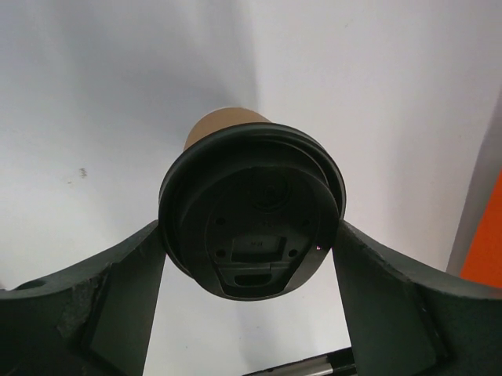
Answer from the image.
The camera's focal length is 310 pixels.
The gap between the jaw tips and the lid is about 23 millimeters.
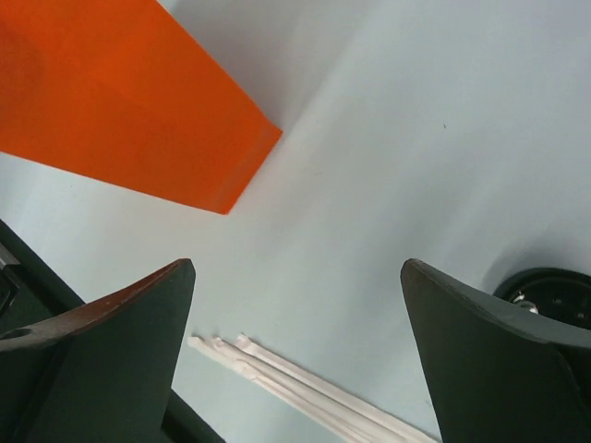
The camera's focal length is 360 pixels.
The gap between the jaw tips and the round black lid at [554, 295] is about 229 millimeters.
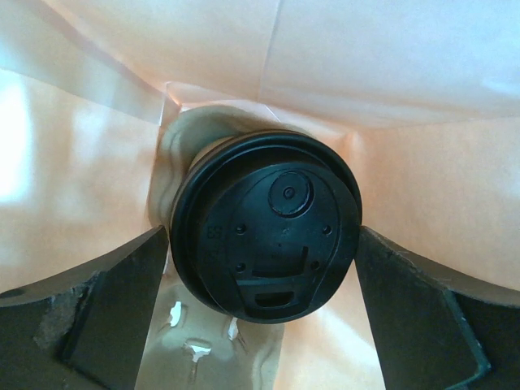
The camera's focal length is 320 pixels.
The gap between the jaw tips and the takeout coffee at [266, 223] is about 20 millimeters.
